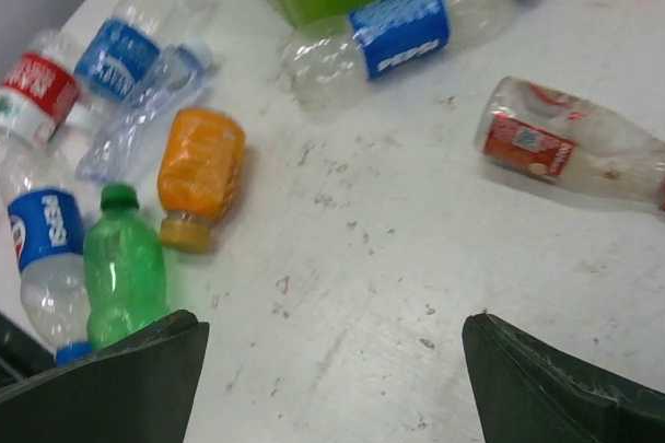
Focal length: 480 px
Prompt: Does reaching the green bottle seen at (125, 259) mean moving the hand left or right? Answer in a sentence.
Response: To reach the green bottle seen at (125, 259), the hand has to go left.

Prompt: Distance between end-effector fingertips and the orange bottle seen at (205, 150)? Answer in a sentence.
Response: The orange bottle seen at (205, 150) sits 28.2 cm from the gripper's fingertips.

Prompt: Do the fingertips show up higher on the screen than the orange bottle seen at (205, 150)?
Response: No.

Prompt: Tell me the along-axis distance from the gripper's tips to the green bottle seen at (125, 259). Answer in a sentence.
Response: Projected onto the approach axis, the distance from the fingertips to the green bottle seen at (125, 259) comes to 15.5 cm.

